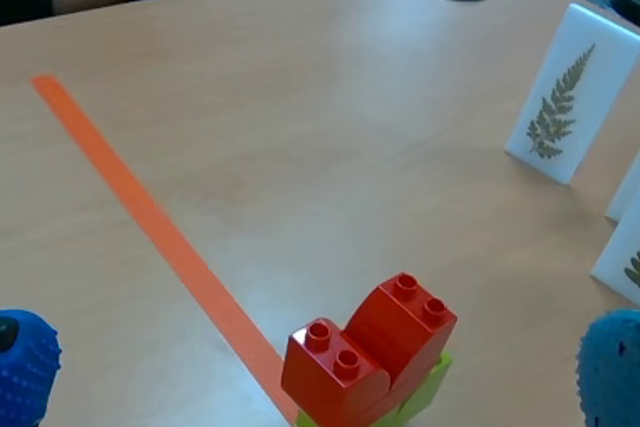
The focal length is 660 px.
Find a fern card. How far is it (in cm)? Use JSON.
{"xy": [590, 61], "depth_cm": 43.5}
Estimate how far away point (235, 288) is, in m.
0.391
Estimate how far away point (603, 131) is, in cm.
54.2
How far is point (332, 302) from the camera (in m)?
0.392
